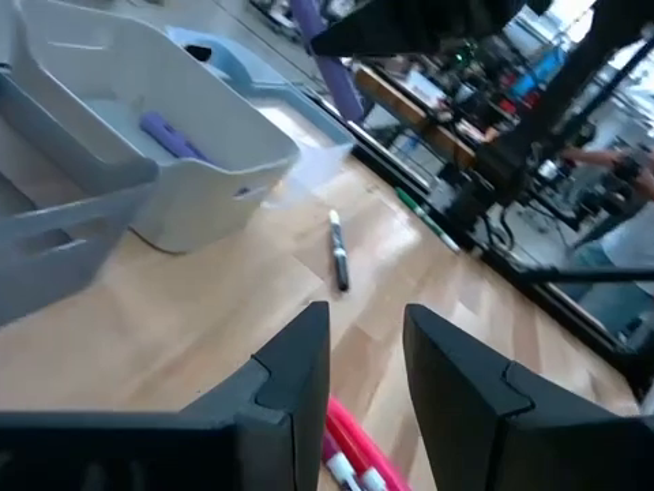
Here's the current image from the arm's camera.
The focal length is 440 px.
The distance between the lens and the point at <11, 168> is 30 centimetres.
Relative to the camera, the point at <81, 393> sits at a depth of 22 centimetres.
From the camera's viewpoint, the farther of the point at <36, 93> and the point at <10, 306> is the point at <36, 93>.
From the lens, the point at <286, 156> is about 39 centimetres away.
